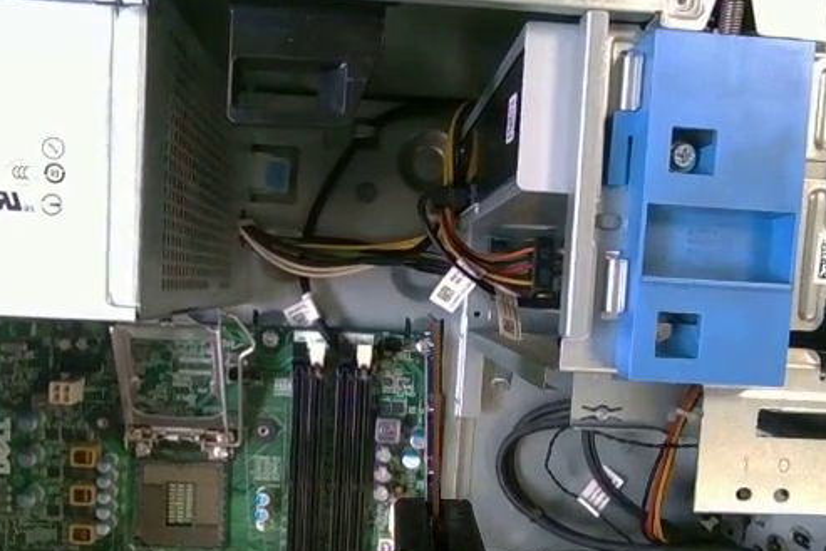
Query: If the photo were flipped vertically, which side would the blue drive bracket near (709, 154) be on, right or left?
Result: right
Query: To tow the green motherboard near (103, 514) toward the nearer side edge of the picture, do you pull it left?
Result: yes
